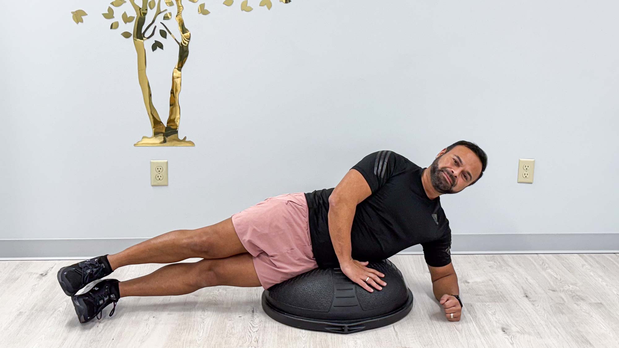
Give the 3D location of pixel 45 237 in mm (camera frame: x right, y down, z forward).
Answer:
(-1308, 313, 2768)

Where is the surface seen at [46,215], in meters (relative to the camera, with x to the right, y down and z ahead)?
(-1.29, 0.20, 2.75)

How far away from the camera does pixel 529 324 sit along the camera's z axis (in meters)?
2.11

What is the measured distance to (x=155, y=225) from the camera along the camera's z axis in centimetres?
279

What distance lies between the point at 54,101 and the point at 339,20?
55.0 inches

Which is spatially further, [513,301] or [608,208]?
[608,208]

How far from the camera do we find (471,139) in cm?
276

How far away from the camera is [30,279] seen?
2.50 m

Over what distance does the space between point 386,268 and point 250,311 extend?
56 cm

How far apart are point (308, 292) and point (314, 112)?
38.4 inches

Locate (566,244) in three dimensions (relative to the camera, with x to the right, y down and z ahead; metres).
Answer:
(1.33, 0.37, 2.90)

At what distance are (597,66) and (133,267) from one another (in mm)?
2439

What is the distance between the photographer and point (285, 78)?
8.73ft

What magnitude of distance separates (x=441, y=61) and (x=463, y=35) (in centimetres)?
16

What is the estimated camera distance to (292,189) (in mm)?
2787

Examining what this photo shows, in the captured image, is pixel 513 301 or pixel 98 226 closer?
pixel 513 301

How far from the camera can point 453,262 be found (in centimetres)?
278

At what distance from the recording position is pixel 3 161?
268cm

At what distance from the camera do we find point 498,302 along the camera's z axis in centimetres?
230

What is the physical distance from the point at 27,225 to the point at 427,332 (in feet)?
6.51
